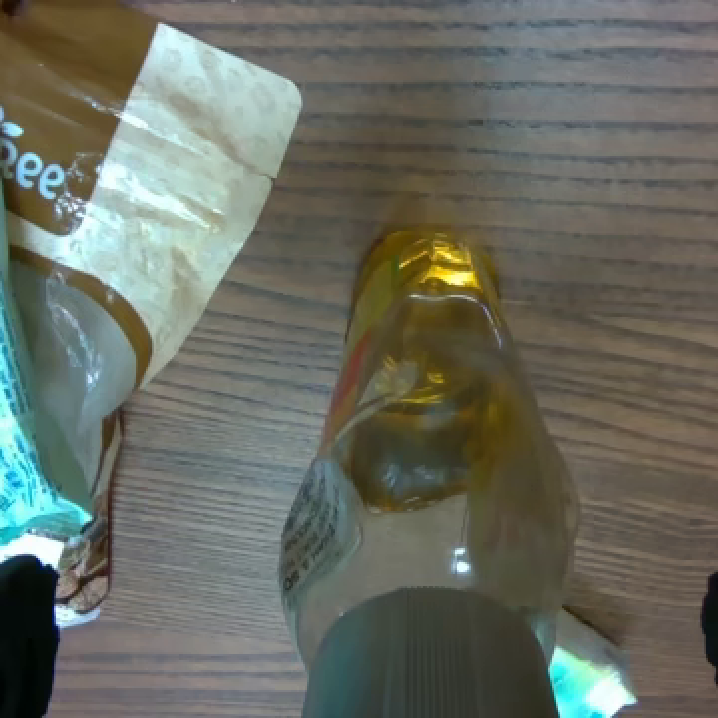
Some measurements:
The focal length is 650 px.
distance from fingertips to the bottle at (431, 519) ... 0.7 inches
